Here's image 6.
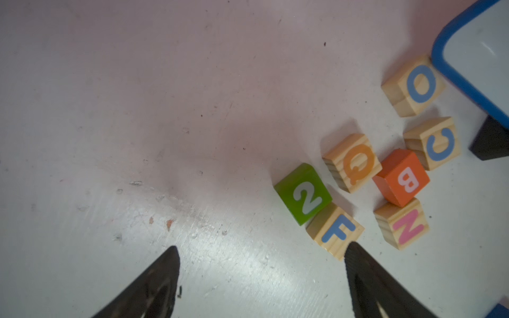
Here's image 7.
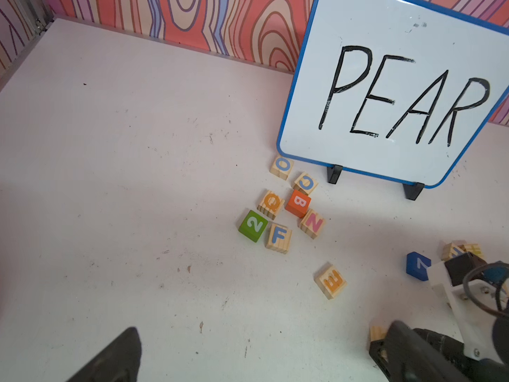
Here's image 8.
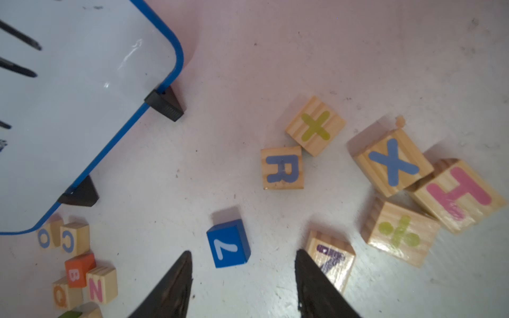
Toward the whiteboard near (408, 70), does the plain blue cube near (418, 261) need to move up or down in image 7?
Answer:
Up.
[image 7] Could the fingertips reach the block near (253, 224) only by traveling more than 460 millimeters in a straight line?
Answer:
No.
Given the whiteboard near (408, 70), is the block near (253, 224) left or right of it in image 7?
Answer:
Left.
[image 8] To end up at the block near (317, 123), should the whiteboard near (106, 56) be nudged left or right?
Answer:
Right.
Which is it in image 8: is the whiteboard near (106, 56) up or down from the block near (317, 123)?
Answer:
Up.
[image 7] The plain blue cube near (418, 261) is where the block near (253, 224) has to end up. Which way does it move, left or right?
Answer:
Right.
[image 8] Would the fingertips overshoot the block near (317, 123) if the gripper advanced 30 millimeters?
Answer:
No.
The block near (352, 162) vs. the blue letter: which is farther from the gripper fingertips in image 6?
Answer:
The blue letter.
